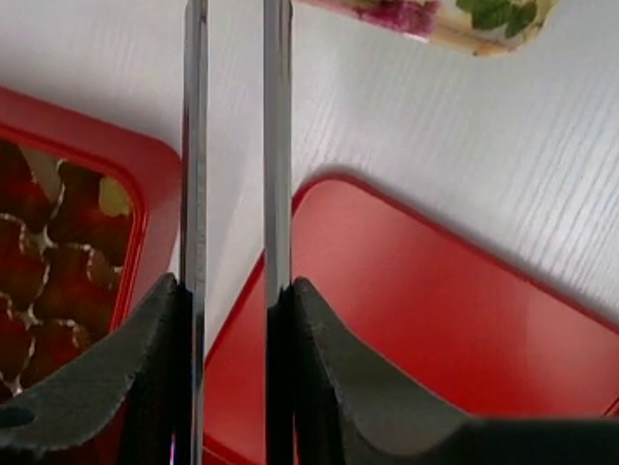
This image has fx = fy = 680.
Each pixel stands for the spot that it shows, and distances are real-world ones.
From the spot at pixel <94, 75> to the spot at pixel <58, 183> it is 0.057 metres.
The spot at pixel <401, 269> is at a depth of 0.330 metres.
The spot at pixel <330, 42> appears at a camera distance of 0.305 metres.
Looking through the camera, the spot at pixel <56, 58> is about 0.330 metres away.
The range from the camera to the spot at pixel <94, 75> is 0.329 metres.
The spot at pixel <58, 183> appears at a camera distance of 0.322 metres.
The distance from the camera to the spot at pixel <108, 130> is 0.322 metres.
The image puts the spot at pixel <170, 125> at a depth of 0.330 metres.
